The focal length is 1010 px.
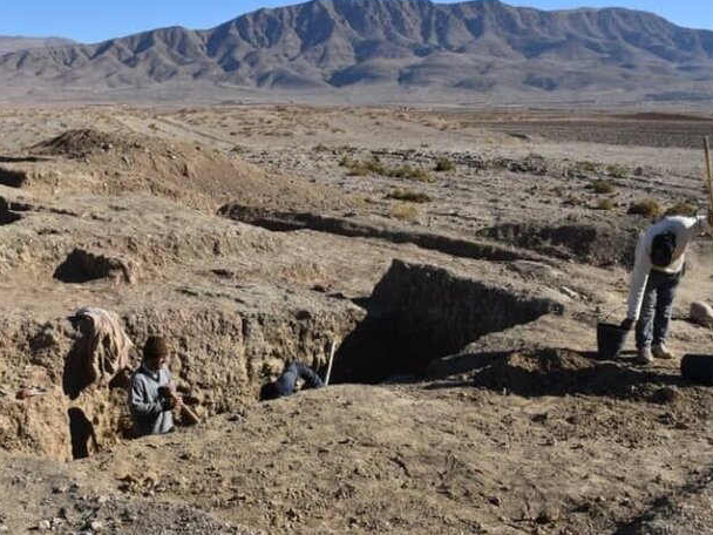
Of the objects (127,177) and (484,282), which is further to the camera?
(127,177)

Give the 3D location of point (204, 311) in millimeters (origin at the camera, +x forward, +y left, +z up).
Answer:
(9939, 1508, -437)

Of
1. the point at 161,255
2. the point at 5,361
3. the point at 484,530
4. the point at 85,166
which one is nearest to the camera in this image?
the point at 484,530

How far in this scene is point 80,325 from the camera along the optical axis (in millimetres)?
9005

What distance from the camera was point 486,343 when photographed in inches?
355

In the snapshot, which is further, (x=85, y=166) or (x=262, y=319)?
(x=85, y=166)

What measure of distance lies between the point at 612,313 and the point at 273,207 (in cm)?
833

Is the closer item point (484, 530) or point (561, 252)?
point (484, 530)

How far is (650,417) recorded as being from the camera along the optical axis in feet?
24.4

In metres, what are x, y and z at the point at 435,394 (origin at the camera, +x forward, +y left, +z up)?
(7.96, -0.62, -1.00)

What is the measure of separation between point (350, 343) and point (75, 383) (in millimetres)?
3202

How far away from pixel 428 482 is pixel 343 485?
54 centimetres

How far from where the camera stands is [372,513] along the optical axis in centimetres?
581

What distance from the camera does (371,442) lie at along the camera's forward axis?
683 centimetres

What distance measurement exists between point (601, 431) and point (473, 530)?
1.88 metres

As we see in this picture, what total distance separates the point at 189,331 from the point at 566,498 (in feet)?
15.5

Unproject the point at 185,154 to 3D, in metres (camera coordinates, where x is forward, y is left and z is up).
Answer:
(18.63, 3.18, 2.11)

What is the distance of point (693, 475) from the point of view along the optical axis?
638 cm

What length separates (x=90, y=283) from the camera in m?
10.8

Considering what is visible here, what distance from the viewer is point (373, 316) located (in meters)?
11.2

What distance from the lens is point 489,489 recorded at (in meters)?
6.14

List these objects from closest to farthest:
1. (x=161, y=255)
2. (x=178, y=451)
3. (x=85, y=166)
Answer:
(x=178, y=451) < (x=161, y=255) < (x=85, y=166)

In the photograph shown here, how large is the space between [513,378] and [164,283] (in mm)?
4647
